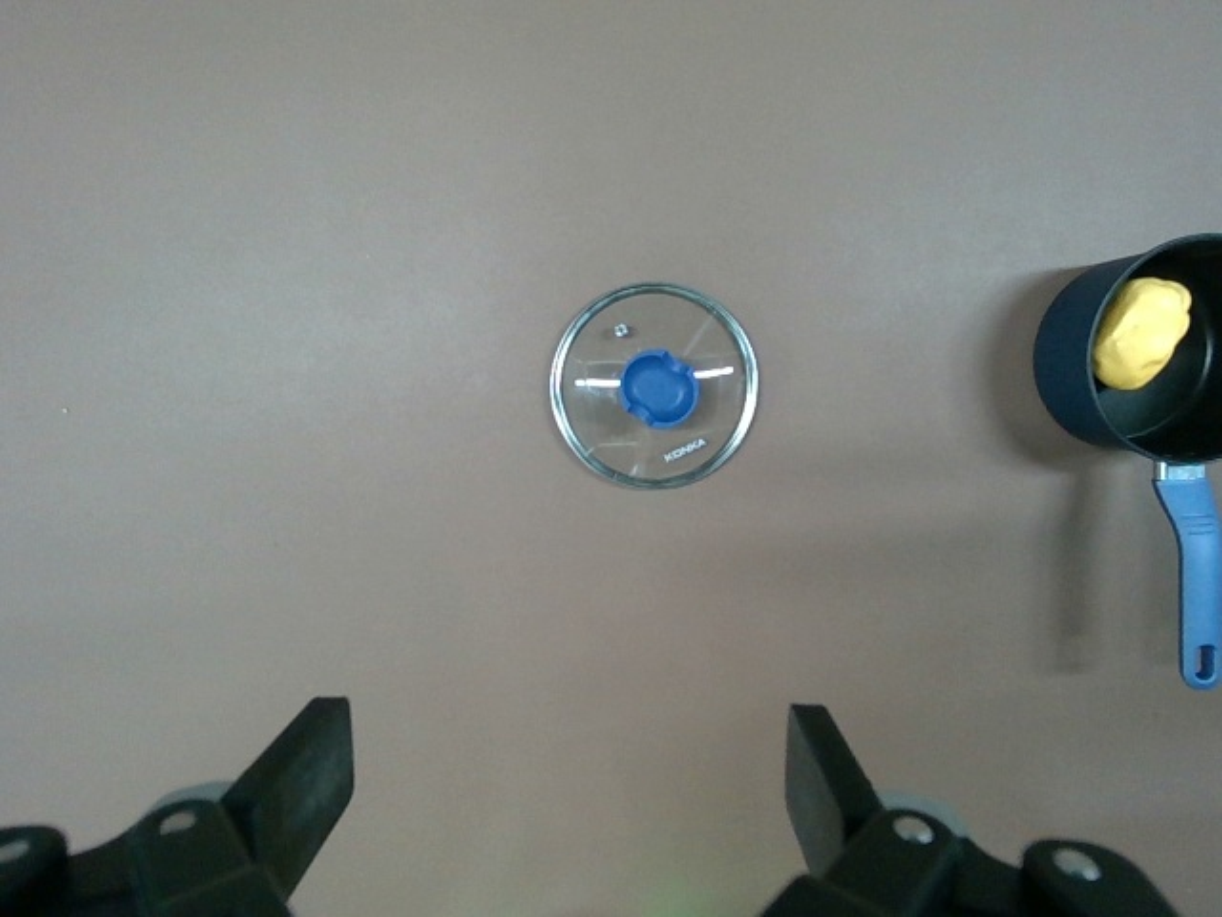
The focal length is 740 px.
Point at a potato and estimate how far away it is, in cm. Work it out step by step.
Pixel: (1142, 335)
Edge pixels: (1111, 389), (1166, 280)
Apparent size = √((1166 − 1111)² + (389 − 280)²) = 122 px
True size ≈ 9.0 cm
Depth = focal length × true size ÷ apparent size = 740 × 9.0 ÷ 122 = 54.6 cm
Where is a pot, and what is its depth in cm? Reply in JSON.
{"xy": [1070, 362], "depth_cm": 57.4}
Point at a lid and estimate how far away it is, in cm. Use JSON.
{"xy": [657, 388], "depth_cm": 56.7}
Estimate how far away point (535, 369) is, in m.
0.625
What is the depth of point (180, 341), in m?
0.618
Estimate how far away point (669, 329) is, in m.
0.622
